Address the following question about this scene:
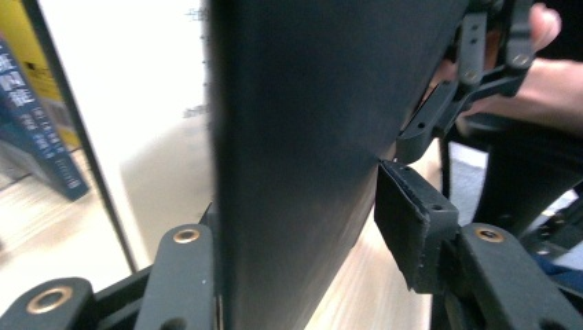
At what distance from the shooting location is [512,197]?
15.22 inches

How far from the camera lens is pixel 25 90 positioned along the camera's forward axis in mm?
170

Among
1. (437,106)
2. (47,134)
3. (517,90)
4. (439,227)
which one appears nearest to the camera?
(439,227)

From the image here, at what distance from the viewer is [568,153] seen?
1.044 feet

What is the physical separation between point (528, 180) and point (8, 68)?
0.49 meters

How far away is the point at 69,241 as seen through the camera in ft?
0.67

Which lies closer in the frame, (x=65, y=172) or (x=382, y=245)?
(x=65, y=172)

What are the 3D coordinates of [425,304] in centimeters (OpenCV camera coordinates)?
(9.6, 10.0, 21.2)

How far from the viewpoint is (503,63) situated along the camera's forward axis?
0.15 metres

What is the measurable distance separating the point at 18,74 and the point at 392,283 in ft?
0.89

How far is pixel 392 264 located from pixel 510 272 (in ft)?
0.63

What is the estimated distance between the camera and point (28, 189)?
22.9cm

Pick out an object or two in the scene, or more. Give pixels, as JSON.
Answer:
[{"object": "black book", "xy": [303, 138]}]

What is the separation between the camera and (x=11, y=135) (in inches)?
7.46

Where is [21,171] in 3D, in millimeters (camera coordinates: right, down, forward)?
(-219, 5, 239)

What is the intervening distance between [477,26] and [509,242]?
14.2 centimetres

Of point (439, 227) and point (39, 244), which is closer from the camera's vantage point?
point (439, 227)

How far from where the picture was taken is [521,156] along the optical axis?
347 millimetres
